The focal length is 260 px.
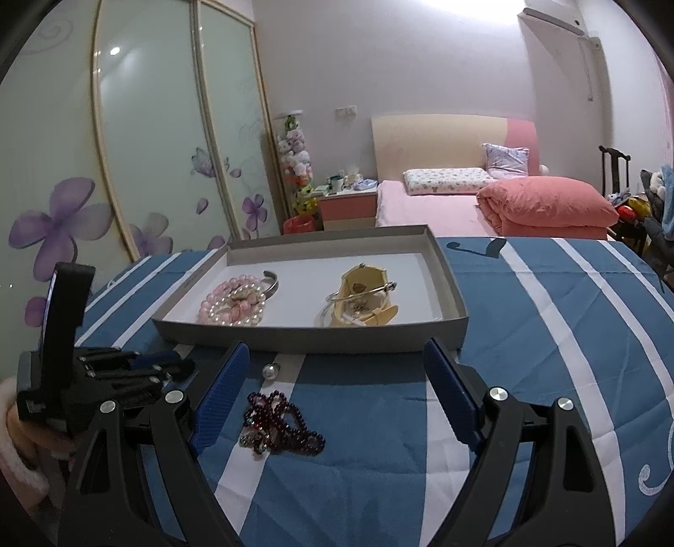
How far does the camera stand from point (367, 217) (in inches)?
76.44

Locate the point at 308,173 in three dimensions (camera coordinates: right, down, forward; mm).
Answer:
(-232, -832, 2048)

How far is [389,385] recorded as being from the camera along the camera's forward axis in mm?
180

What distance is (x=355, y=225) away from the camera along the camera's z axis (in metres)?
2.000

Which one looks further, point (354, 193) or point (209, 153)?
point (354, 193)

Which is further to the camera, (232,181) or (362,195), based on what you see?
(362,195)

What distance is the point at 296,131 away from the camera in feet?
6.050

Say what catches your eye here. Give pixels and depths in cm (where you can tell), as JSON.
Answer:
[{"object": "nightstand", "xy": [348, 206], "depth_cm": 193.4}, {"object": "dark red bead bracelet", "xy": [282, 425]}, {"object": "bed", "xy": [464, 202], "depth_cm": 141.8}, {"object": "loose pearl", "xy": [270, 371], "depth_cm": 19.8}, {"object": "tray", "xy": [312, 337], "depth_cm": 20.5}]

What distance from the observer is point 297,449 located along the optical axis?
0.143 m

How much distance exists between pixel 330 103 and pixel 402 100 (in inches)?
23.50

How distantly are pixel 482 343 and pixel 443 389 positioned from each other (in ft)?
0.450

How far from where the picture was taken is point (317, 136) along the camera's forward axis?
200.8cm

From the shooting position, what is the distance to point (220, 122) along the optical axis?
1355mm

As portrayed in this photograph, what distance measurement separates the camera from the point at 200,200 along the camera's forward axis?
1.296m

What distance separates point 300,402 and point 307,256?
0.790ft

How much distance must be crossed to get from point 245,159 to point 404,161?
4.062ft

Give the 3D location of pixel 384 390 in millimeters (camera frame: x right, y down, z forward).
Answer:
(35, 87, 177)

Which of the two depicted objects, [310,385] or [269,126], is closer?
[310,385]
